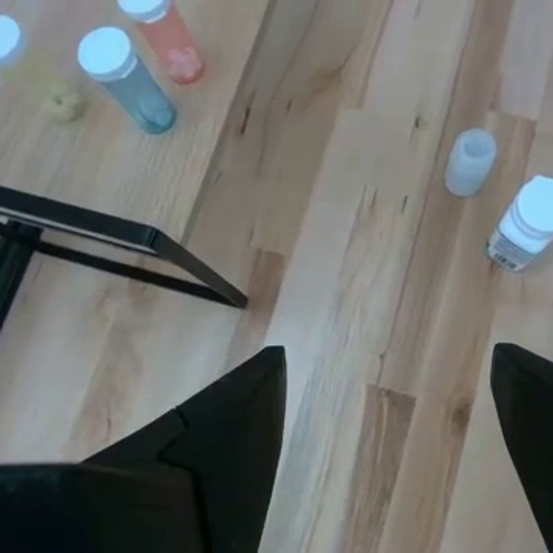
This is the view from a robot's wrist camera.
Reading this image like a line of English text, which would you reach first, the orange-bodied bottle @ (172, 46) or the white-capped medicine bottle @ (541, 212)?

the orange-bodied bottle

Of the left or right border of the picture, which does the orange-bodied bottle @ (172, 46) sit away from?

right

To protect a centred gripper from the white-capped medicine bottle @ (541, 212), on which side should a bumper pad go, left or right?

right

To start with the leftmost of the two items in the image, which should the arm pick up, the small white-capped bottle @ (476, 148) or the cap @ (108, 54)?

the cap

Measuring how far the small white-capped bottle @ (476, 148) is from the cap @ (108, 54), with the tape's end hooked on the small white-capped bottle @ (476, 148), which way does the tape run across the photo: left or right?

left

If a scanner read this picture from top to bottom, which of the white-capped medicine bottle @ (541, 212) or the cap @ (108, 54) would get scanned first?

the cap

